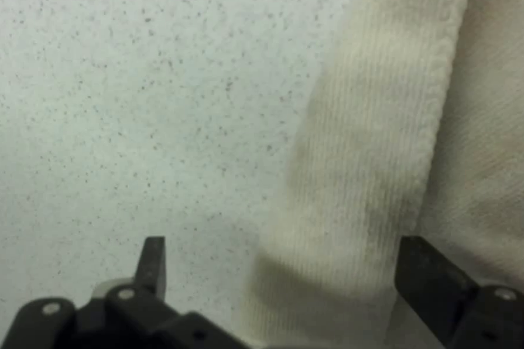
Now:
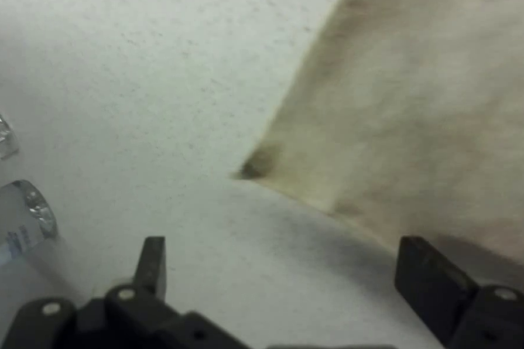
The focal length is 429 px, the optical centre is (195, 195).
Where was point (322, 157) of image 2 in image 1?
[128, 219]
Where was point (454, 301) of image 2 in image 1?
on the gripper
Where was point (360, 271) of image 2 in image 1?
hidden
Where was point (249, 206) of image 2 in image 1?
[74, 250]
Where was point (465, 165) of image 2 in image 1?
[212, 236]
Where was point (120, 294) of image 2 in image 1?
on the gripper
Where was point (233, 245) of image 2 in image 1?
[61, 280]
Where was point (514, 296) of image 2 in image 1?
on the gripper
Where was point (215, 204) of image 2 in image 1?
[46, 245]
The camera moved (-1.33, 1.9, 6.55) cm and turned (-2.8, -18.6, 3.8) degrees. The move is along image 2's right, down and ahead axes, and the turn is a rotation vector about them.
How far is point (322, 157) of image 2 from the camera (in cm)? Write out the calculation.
Match in image 1: (128, 219)
Lens distortion: small
With the camera's turn undone = (128, 219) rotated by (2.8, 18.6, -3.8) degrees = (269, 198)
Disparity in x = 269 - 322 = -53 px
Pixels from centre = 269 - 195 = 74 px
Depth = (focal length × move right - pixels from centre × move ahead) / disparity = (429 × (-1.33) - 74 × 6.55) / (-53) = (-570.57 - 484.7) / (-53) = -1055.27 / (-53) = 19.9 cm
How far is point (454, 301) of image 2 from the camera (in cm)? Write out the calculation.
Match in image 1: it moves with the camera, so can't triangulate
Depth ≈ 12.5 cm
